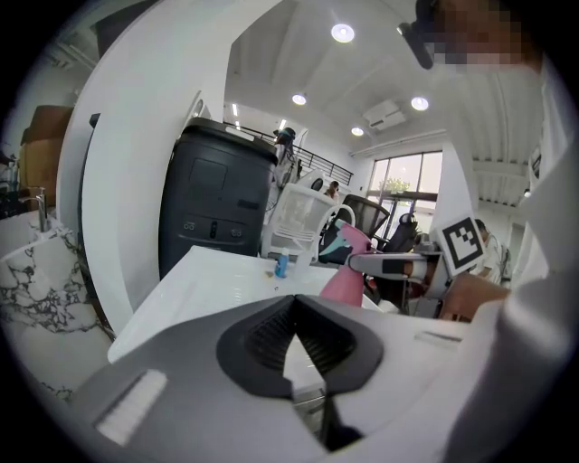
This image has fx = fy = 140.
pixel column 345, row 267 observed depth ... 8 inches
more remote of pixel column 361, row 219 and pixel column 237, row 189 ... pixel column 361, row 219
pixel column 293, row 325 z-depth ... 4 inches
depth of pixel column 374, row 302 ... 32 inches
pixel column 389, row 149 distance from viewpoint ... 184 inches
